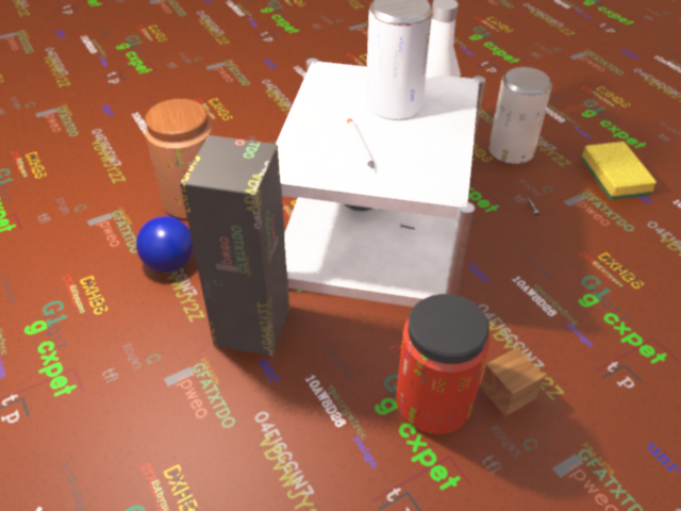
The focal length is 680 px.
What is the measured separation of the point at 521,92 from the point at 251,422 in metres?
0.544

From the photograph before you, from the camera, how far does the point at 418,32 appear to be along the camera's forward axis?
697mm

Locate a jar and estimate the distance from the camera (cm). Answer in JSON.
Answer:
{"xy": [175, 146], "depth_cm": 80.2}

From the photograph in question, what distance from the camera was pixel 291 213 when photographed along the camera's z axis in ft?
2.950

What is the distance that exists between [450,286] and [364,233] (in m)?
0.153

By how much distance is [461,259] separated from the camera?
27.97 inches

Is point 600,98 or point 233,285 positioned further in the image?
point 600,98

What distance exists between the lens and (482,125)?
41.13 inches

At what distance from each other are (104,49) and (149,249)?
0.583 metres

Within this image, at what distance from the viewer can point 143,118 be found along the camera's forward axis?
3.443ft

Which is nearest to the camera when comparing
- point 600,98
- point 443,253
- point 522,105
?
point 443,253

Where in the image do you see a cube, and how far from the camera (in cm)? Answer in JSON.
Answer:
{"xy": [511, 381], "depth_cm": 66.8}

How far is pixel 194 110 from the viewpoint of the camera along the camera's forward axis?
2.700 feet

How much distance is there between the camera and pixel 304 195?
2.291ft

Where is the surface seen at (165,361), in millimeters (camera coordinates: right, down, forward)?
(-188, 114, 731)

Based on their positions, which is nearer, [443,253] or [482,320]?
[482,320]

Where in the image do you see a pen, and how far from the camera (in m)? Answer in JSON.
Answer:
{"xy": [360, 144], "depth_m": 0.726}

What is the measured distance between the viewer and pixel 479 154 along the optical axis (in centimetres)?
99.2

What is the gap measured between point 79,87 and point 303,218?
50.3cm

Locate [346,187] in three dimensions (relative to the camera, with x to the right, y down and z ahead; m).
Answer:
(0.006, -0.068, 0.688)

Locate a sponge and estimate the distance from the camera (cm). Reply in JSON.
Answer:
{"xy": [617, 170], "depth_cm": 92.8}
